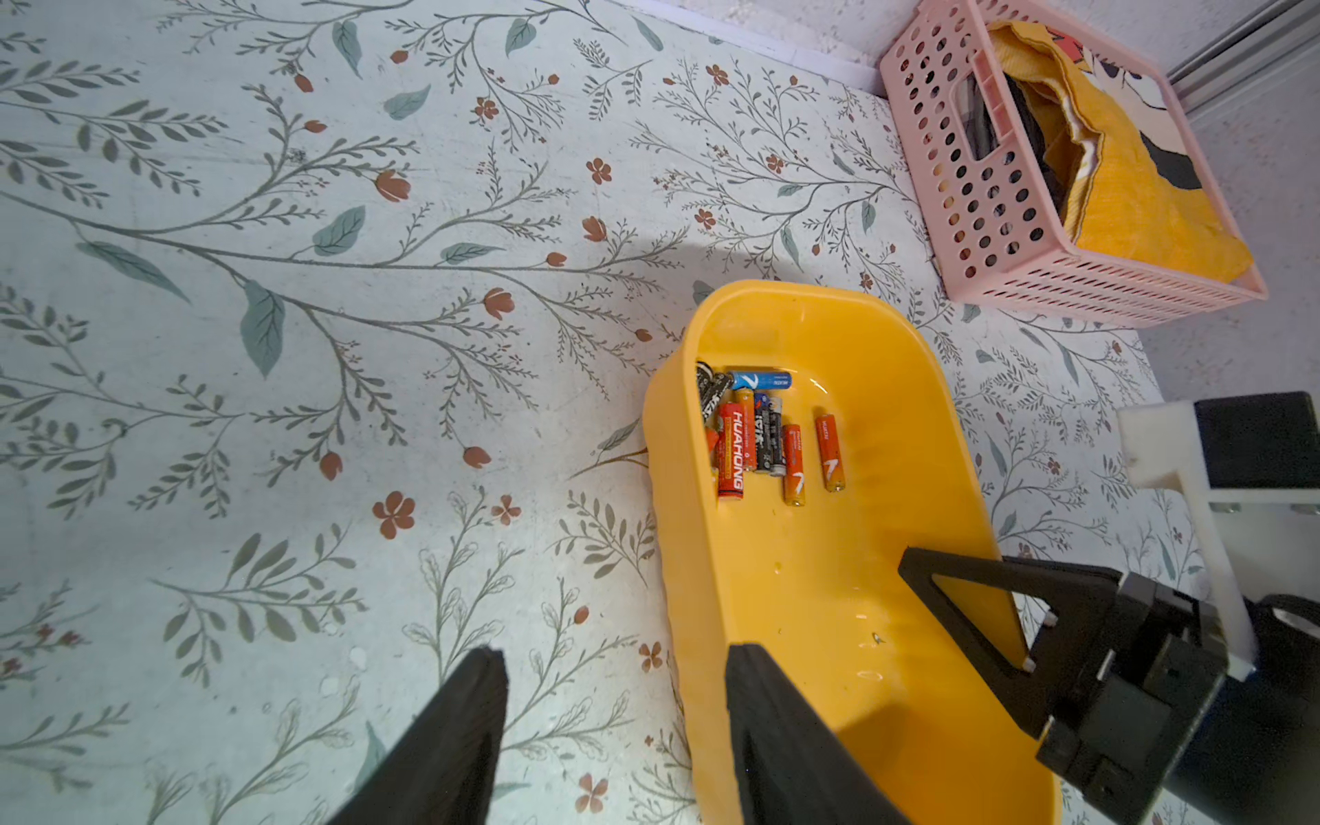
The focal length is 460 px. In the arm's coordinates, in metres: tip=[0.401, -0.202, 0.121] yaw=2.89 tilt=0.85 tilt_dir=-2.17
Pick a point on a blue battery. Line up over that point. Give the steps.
Blue battery: pixel (744, 379)
Spot straight below the gripper: (530, 618)
Error right in the picture ~ 0.108 m
Error up in the picture ~ 0.113 m
Picture right, in the arm's axes = (cos(yaw), sin(yaw)) = (cos(2.89), sin(2.89)) = (-0.969, 0.249)
Picture up, in the arm's axes = (-sin(yaw), cos(yaw)) = (-0.249, -0.969)
Move = error right * picture right + error up * picture up = 0.108 * (-0.969, 0.249) + 0.113 * (-0.249, -0.969) = (-0.133, -0.083) m
New position = tip + move = (0.401, -0.202) + (-0.133, -0.083) = (0.268, -0.285) m
Length of the move = sqrt((-0.133)**2 + (-0.083)**2) = 0.157 m
Already lined up (within 0.02 m)? 0.157 >= 0.02, so no
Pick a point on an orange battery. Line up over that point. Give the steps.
Orange battery: pixel (827, 431)
Spot straight below the gripper: (530, 618)
Error right in the picture ~ 0.165 m
Error up in the picture ~ 0.091 m
Picture right, in the arm's axes = (cos(yaw), sin(yaw)) = (cos(2.89), sin(2.89)) = (-0.969, 0.249)
Picture up, in the arm's axes = (-sin(yaw), cos(yaw)) = (-0.249, -0.969)
Move = error right * picture right + error up * picture up = 0.165 * (-0.969, 0.249) + 0.091 * (-0.249, -0.969) = (-0.183, -0.047) m
New position = tip + move = (0.401, -0.202) + (-0.183, -0.047) = (0.218, -0.249) m
Length of the move = sqrt((-0.183)**2 + (-0.047)**2) = 0.189 m
Already lined up (within 0.02 m)? 0.189 >= 0.02, so no
